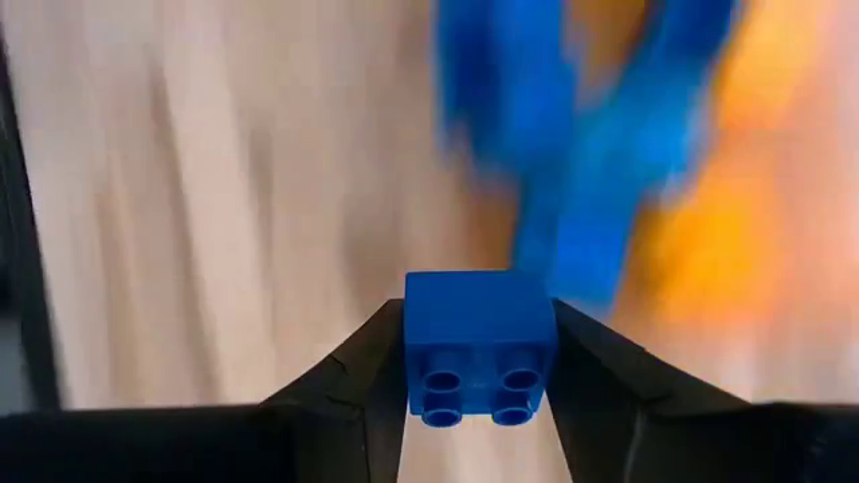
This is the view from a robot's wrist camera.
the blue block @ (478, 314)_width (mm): 30
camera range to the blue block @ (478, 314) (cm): 8.9
